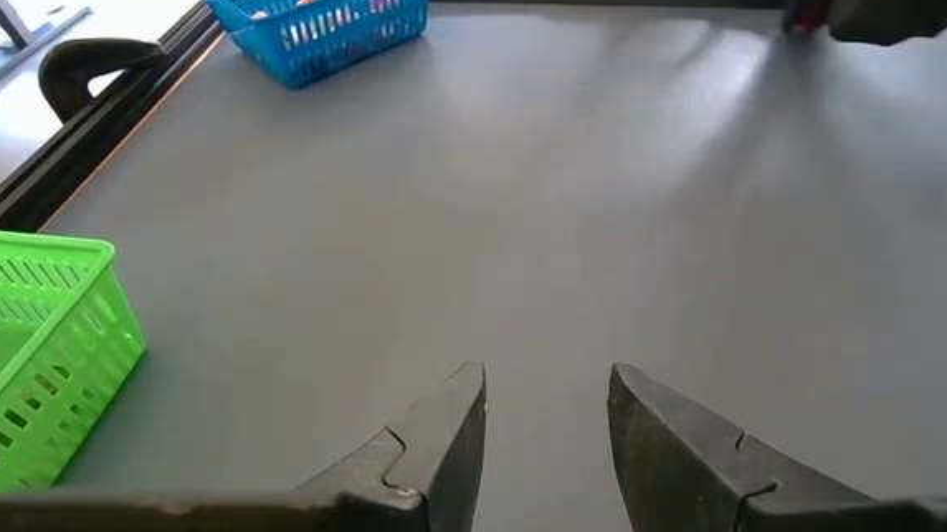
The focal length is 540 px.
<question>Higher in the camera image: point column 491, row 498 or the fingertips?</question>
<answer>The fingertips</answer>
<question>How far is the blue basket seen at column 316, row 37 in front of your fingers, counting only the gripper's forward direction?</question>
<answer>315 millimetres</answer>
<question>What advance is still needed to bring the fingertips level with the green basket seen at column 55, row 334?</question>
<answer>77 millimetres</answer>
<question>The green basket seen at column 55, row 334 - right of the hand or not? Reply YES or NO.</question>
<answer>NO</answer>
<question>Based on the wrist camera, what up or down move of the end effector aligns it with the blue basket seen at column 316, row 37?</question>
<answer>Up 97 millimetres</answer>
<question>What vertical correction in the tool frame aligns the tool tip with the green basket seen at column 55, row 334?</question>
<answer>Down 24 millimetres</answer>
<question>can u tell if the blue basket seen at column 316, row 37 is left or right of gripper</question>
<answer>Left</answer>
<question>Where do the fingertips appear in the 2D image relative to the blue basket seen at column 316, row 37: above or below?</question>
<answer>Below</answer>
